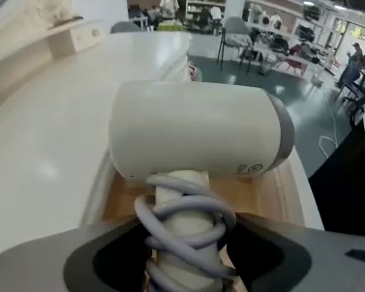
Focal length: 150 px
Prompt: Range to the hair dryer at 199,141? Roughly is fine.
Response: 7 cm

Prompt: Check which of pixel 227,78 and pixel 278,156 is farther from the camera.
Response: pixel 227,78

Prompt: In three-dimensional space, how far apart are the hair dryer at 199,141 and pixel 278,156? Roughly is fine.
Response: 5 cm

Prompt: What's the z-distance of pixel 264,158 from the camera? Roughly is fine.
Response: 8 cm

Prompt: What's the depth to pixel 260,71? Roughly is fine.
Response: 206 cm

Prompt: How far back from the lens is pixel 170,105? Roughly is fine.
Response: 7 cm

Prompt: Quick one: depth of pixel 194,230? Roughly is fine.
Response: 7 cm

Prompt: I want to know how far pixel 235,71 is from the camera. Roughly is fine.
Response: 206 cm

